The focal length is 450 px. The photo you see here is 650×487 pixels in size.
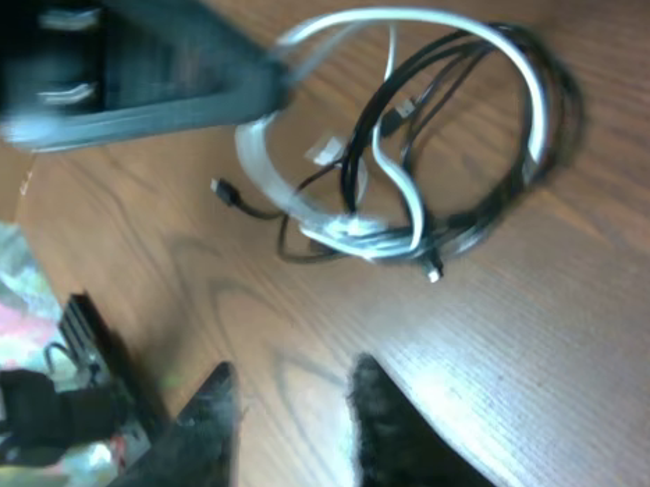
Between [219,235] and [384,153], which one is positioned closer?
[384,153]

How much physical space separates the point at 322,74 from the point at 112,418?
42.7 cm

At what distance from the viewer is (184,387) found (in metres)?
0.484

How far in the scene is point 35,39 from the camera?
0.399 feet

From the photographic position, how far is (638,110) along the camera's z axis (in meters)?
0.278

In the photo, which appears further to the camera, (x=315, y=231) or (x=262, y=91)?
(x=315, y=231)

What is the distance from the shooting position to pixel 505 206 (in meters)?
0.314

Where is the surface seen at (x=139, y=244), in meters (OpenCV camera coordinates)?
(-0.241, 0.001, 0.569)

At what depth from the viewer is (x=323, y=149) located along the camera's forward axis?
409mm

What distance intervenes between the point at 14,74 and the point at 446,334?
0.292 metres

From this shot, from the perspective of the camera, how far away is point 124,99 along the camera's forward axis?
0.134 m

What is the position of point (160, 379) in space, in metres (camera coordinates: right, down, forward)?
(-0.191, 0.158, 0.511)

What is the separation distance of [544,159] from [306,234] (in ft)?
0.642

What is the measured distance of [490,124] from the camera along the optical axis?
32.6 centimetres

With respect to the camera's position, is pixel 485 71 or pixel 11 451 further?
pixel 11 451

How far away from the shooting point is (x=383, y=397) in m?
0.078

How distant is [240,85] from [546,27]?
26.7 centimetres

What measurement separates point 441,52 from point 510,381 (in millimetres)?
243

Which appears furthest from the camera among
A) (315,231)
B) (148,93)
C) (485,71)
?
(315,231)

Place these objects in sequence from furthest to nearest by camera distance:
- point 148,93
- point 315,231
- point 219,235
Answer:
point 219,235 > point 315,231 > point 148,93

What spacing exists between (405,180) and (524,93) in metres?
0.098

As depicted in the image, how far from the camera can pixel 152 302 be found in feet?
1.763

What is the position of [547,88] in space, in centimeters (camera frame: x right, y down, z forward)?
(14.5, -10.2, 30.7)
